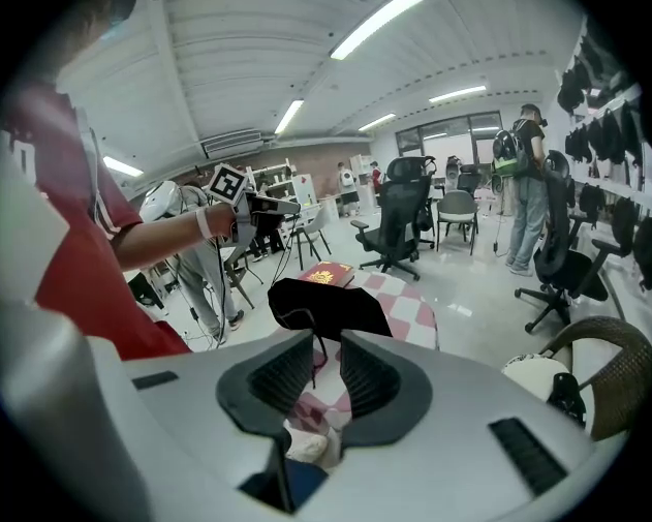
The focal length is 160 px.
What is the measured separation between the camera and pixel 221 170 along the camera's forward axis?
235mm

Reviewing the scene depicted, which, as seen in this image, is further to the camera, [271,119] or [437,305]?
[271,119]

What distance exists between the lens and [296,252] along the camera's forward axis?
2.992 metres

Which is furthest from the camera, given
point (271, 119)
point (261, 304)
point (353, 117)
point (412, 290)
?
point (353, 117)

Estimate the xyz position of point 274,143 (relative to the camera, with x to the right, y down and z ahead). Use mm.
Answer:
(-1391, -3156, 3440)

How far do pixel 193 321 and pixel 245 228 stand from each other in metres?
2.218

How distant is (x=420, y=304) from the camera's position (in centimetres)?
41.2

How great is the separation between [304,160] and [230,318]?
4.505m

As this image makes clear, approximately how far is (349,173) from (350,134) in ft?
5.982

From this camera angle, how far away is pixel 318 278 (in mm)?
582

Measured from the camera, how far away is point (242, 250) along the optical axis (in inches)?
66.07

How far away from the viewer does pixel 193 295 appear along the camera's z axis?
1.082 m

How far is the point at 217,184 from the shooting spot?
0.237 metres

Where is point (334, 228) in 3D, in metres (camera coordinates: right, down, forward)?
(0.211, -0.821, 3.912)

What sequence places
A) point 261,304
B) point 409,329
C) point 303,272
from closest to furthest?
point 409,329 < point 261,304 < point 303,272

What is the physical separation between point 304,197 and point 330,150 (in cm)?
202.9

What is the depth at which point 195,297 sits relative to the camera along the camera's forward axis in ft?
3.594

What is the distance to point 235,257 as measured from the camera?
151.6 cm

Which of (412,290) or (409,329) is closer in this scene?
(409,329)

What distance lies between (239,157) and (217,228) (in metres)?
4.485

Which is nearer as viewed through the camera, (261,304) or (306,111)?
(261,304)

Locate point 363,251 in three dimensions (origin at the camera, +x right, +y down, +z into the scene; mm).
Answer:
(571, -142, 2346)

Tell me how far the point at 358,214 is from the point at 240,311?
4.337 metres
